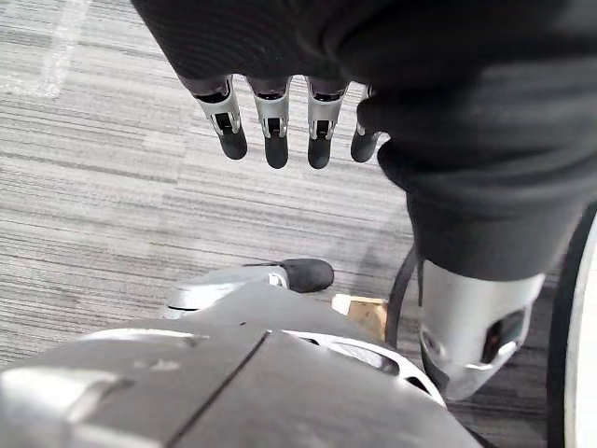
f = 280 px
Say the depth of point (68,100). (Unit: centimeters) 55.7 centimeters
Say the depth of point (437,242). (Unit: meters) 0.066 meters
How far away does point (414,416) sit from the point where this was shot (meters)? 0.076 meters
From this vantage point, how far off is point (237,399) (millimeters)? 68 millimeters
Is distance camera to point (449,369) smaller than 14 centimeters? yes
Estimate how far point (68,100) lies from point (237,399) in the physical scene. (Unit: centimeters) 73.2 centimeters
